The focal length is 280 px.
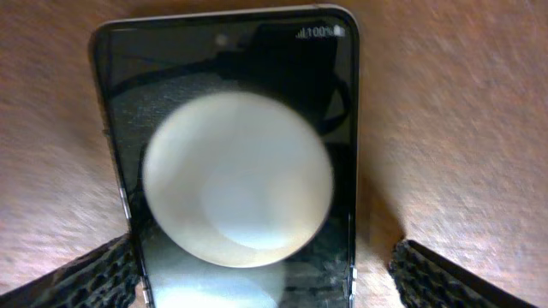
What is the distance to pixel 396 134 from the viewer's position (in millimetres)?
88

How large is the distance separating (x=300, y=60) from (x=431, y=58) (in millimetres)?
41

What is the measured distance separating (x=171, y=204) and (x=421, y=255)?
78 mm

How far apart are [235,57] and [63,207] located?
78 millimetres

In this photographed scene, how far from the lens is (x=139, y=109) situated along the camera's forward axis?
7.8 cm

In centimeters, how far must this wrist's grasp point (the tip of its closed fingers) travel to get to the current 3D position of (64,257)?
7.5

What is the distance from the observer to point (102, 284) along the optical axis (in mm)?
73

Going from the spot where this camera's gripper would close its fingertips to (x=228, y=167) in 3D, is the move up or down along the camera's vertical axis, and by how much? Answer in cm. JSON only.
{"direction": "up", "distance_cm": 3.0}

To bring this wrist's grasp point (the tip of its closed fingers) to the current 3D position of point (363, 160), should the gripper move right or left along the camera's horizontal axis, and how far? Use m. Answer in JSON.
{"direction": "right", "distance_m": 0.030}

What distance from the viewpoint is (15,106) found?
85 mm

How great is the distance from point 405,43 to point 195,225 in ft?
0.273

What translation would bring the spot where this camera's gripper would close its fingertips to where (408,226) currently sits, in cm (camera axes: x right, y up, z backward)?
(4.8, 0.9, -0.1)

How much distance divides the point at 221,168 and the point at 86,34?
0.055 metres

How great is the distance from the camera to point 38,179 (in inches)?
3.61

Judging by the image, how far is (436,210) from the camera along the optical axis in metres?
0.095

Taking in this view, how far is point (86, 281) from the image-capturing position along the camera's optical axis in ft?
0.218

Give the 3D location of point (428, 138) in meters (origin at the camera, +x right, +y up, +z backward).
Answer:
(0.049, 0.005, -0.088)

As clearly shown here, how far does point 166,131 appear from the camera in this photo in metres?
0.079

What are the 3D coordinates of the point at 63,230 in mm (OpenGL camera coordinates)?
(-74, -27, -97)

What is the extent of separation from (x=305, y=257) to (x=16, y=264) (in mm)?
104

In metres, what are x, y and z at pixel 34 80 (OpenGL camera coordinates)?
(-0.073, 0.022, -0.083)

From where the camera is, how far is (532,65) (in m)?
0.083
